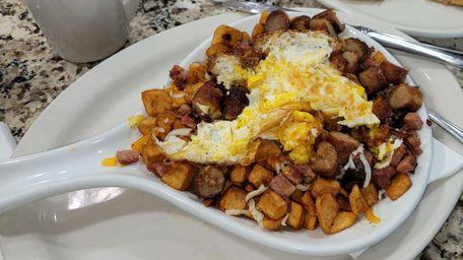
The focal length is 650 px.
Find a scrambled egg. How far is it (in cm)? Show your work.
Position in the image: (281, 105)
Opposite edges: (172, 157), (338, 72)
Size in pixels = sqrt((338 - 172)^2 + (157 - 72)^2) = 186 px
True size: about 12.1 cm
Distance = focal length * true size / size in pixels = 650 * 12.1 / 186 = 42.3 cm
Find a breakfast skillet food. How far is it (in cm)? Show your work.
Position in the image: (284, 126)
Opposite edges: (132, 123), (421, 126)
Size in pixels = sqrt((421 - 132)^2 + (126 - 123)^2) = 289 px
True size: about 18.6 cm
Distance = focal length * true size / size in pixels = 650 * 18.6 / 289 = 41.8 cm
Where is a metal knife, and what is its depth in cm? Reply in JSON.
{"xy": [389, 42], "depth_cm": 50.4}
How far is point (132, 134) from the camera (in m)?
0.42
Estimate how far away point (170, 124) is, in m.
0.42
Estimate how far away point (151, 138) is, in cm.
41.3
